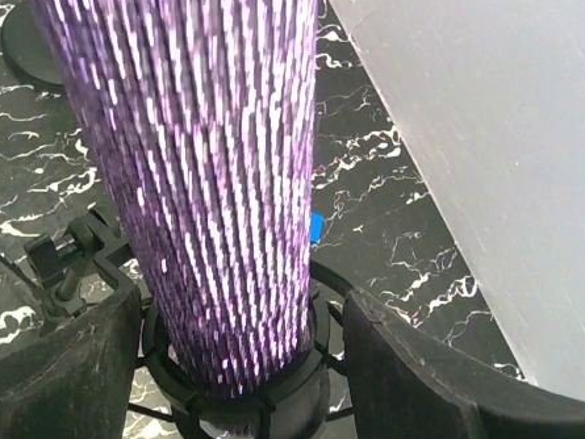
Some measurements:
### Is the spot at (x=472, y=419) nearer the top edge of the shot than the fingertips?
no

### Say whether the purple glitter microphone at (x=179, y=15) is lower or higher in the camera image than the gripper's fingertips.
higher

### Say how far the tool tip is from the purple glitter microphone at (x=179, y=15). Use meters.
0.090 meters

